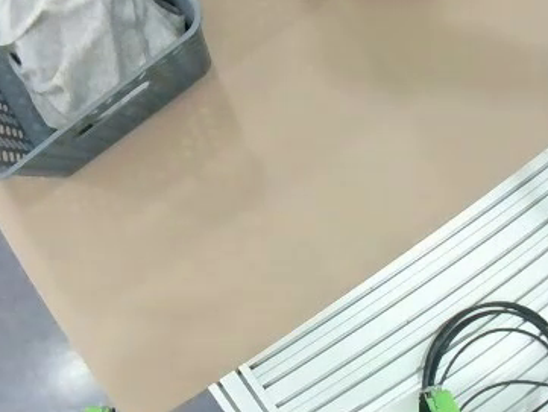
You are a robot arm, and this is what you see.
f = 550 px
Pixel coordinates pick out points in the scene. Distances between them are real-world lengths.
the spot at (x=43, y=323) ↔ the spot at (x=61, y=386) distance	19.0 cm.
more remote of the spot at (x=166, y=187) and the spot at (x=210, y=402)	The spot at (x=210, y=402).
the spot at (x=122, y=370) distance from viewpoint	52.6 cm.
